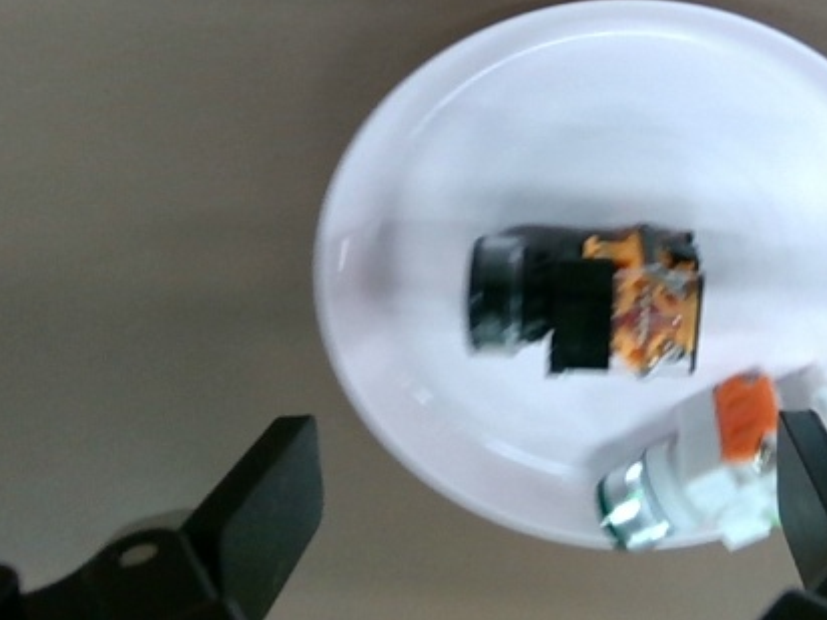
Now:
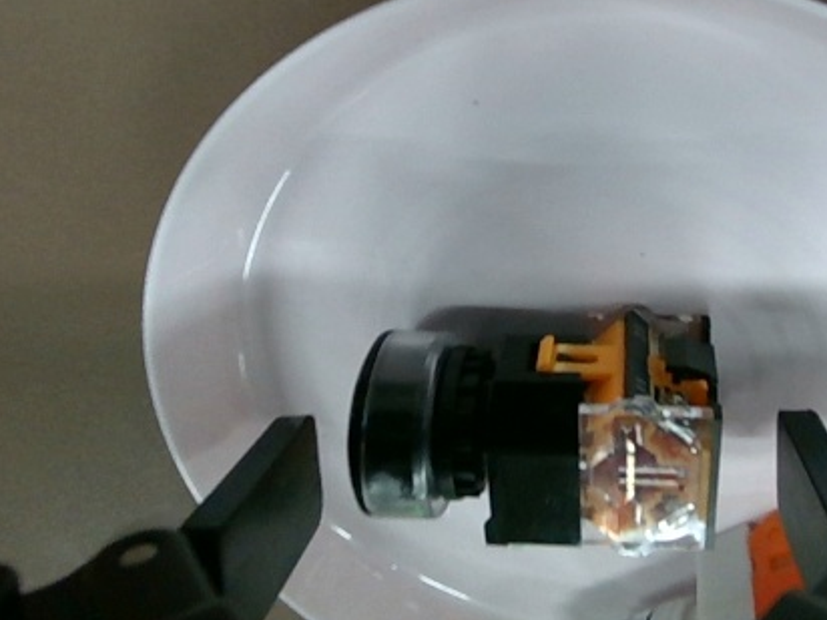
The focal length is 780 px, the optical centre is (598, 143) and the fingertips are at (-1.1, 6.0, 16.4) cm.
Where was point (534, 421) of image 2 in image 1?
[585, 283]
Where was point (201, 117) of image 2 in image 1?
[359, 95]
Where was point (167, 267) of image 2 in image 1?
[339, 192]
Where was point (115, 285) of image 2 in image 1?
[291, 210]
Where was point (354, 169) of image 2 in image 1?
[466, 129]
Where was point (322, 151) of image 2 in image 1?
[445, 117]
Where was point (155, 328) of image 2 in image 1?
[332, 228]
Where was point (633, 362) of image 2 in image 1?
[646, 250]
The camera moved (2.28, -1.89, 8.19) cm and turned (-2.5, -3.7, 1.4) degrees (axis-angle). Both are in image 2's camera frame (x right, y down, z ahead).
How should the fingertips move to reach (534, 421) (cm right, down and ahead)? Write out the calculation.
In image 1: (585, 283)
Lens distortion: small
Without the rotation = (585, 283) rotated by (2.5, 3.7, -1.4) degrees = (638, 248)
Parallax in y = 248 − 421 = -173 px
Pixels from centre = 248 − 143 = 105 px
Depth = (focal length × move down − pixels from centre × move ahead) ÷ parallax = (780 × (-1.89) − 105 × 8.19) ÷ (-173) = (-1474.2 − 859.95) ÷ (-173) = -2334.15 ÷ (-173) = 13.5 cm
Right of the camera = (x − centre x) × depth ÷ focal length = (534 − 598) × 13.5 ÷ 780 = -1.1 cm
Down from the camera = (y − centre y) × depth ÷ focal length = (421 − 143) × 13.5 ÷ 780 = 4.8 cm
From the fingertips = (right, down, depth) − fingertips = (-1.1, 4.8, 13.5) − (-1.1, 6.0, 16.4) = (0.0, -1.2, -2.9) cm
Would closing now pinch that exact spot? maybe
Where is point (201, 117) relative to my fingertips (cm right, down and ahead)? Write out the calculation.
In image 1: (359, 95)
Lens distortion: small
Without the rotation = (359, 95) rotated by (2.5, 3.7, -1.4) degrees = (411, 67)
Parallax in x = 411 − 201 = 210 px
Pixels from centre = 411 − 598 = -187 px
Depth = (focal length × move right − pixels from centre × move ahead) ÷ parallax = (780 × 2.28 − (-187) × 8.19) ÷ 210 = (1778.4 − (-1531.53)) ÷ 210 = 3309.93 ÷ 210 = 15.8 cm
Right of the camera = (x − centre x) × depth ÷ focal length = (201 − 598) × 15.8 ÷ 780 = -8.0 cm
Down from the camera = (y − centre y) × depth ÷ focal length = (117 − 143) × 15.8 ÷ 780 = -0.5 cm
From the fingertips = (right, down, depth) − fingertips = (-8.0, -0.5, 15.8) − (-1.1, 6.0, 16.4) = (-6.9, -6.5, -0.6) cm
Would closing now pinch that exact spot? no
